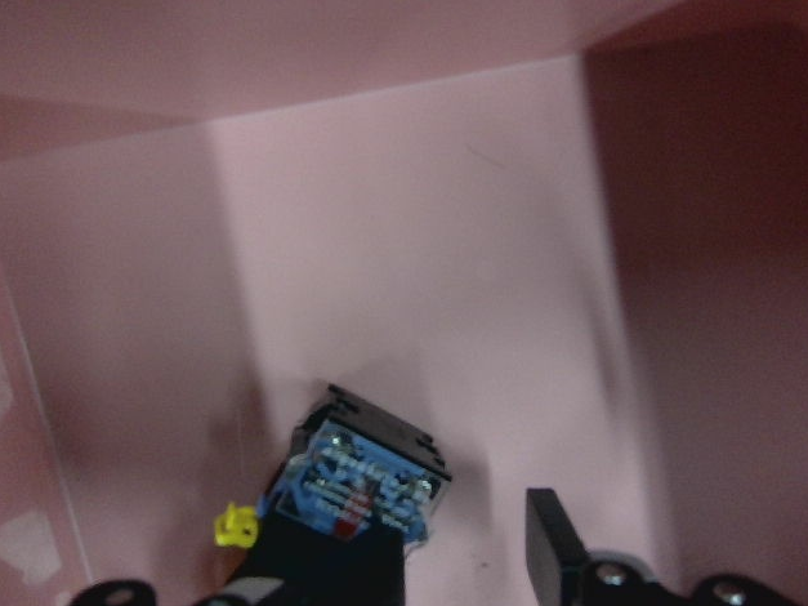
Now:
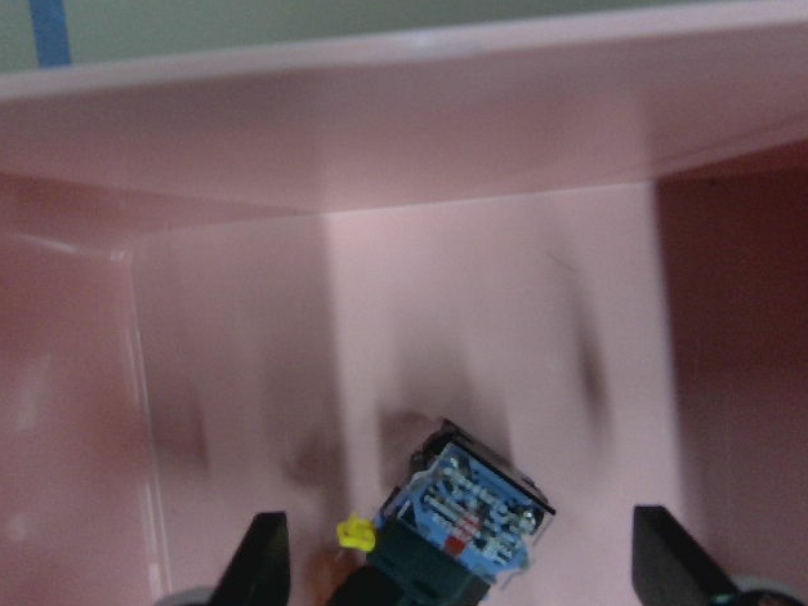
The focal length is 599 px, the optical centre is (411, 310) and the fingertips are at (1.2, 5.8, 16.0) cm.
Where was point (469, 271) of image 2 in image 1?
[382, 181]
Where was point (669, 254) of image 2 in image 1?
[603, 138]
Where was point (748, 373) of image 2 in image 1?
[698, 269]
